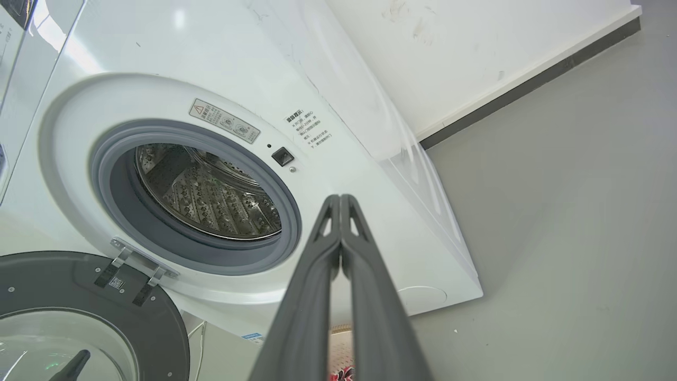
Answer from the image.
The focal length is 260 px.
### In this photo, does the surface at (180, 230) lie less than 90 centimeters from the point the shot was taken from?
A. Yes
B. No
A

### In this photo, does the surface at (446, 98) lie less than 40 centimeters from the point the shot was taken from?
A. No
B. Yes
A

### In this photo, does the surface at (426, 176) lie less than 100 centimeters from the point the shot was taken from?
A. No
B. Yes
B

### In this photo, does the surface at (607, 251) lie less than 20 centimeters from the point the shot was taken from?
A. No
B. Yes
A

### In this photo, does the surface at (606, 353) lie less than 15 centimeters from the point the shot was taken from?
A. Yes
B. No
B

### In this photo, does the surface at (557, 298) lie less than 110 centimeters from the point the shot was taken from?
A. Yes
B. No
A

